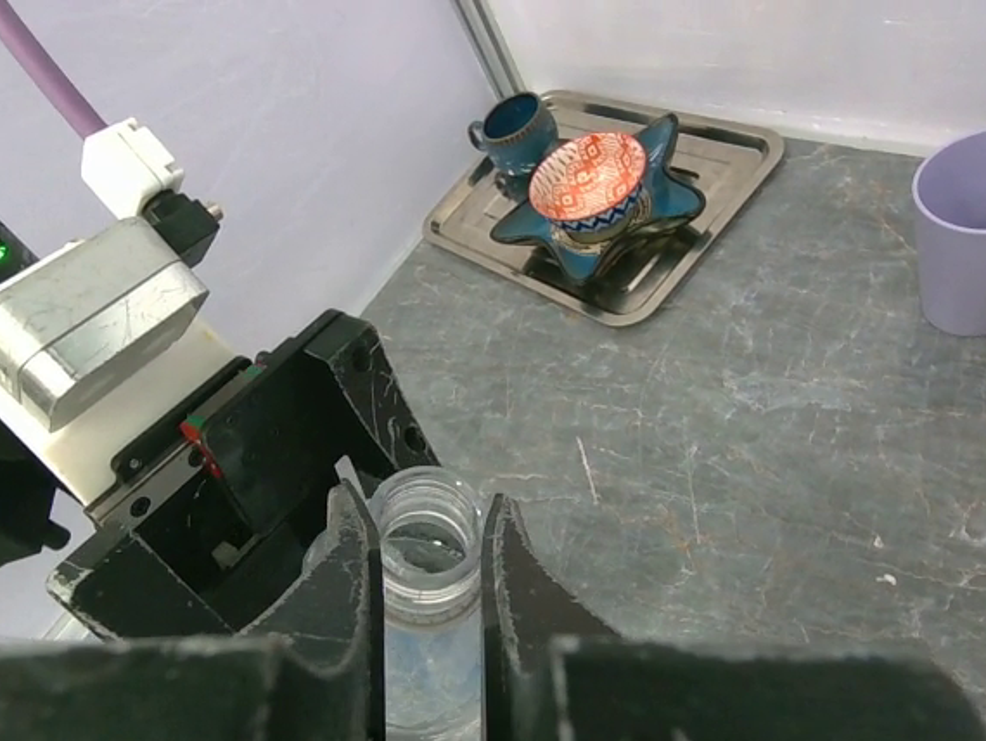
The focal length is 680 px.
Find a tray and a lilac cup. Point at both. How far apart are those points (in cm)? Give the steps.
Tray: pixel (732, 165), depth: about 67.0 cm
Lilac cup: pixel (966, 234), depth: about 40.2 cm
Difference in the image plane: about 14.4 cm
Depth difference = 67.0 - 40.2 = 26.8 cm
Straight-line distance = sqrt(difference in the image plane^2 + depth difference^2) = sqrt(14.4^2 + 26.8^2) = 30.4 cm
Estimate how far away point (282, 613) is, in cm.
8.6
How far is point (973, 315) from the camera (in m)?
0.471
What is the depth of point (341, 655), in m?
0.072
